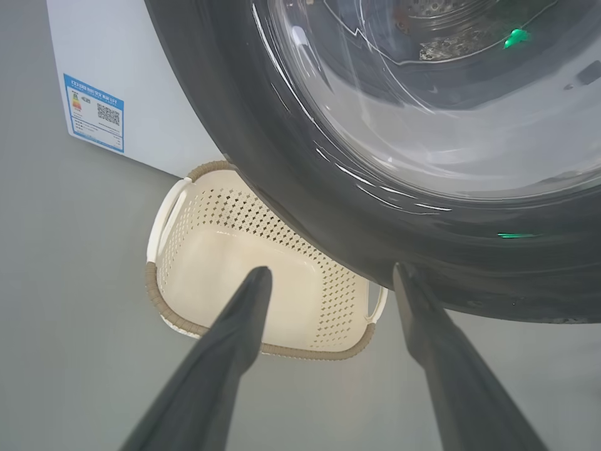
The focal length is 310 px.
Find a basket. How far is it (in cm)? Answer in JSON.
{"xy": [218, 235], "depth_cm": 47.9}
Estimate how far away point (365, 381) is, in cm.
49.3
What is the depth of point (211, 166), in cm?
36.9
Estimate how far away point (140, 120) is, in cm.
36.9
